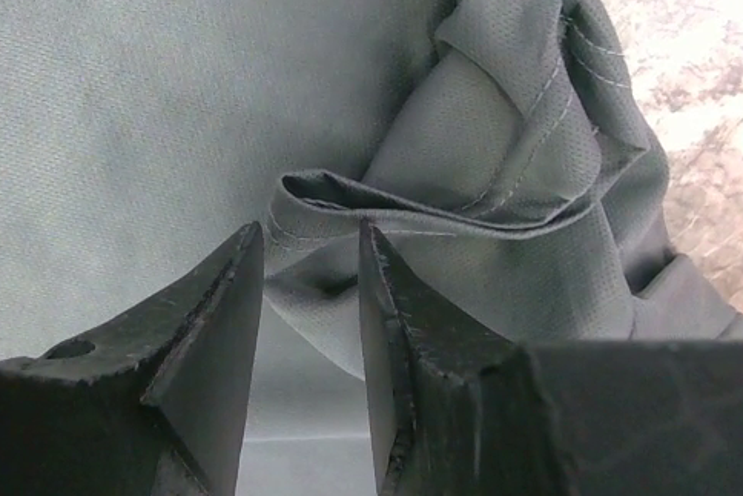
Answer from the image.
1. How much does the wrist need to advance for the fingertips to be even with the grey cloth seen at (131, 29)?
37 millimetres.
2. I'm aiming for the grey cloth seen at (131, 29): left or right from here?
Left.
